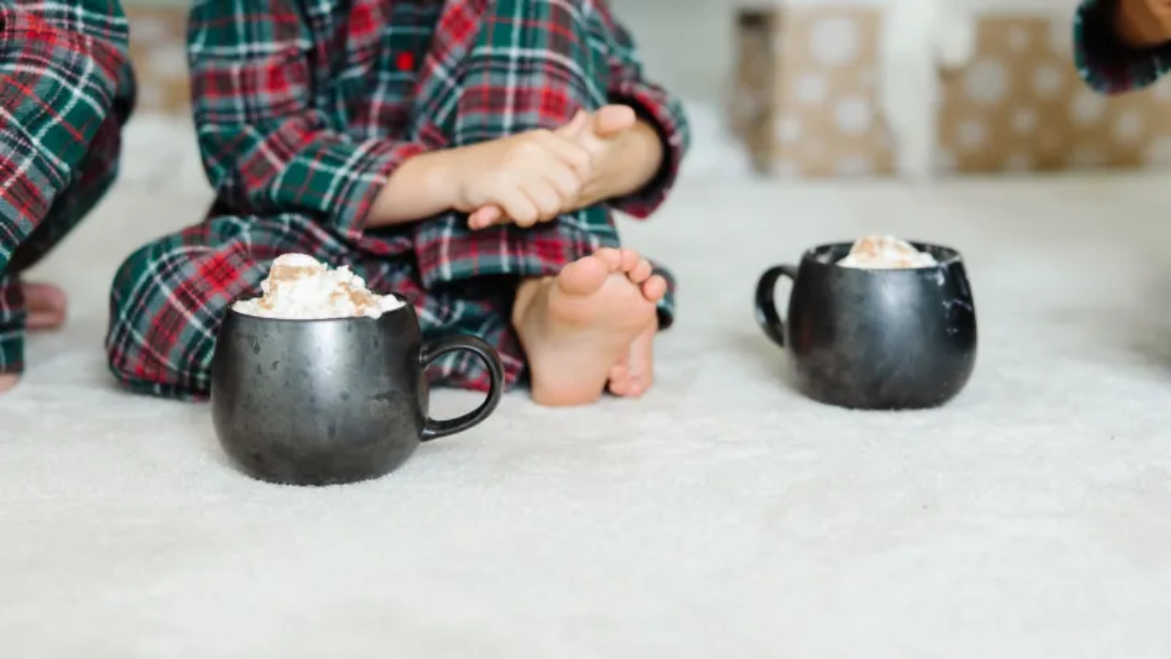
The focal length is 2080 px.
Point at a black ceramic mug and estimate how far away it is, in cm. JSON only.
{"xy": [331, 396], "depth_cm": 95.9}
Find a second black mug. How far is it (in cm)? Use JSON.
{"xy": [873, 328], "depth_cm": 107.5}
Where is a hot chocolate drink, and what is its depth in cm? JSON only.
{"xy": [313, 293], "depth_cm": 97.2}
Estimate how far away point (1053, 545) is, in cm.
91.1
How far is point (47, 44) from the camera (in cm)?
112.7
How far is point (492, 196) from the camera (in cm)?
109.6
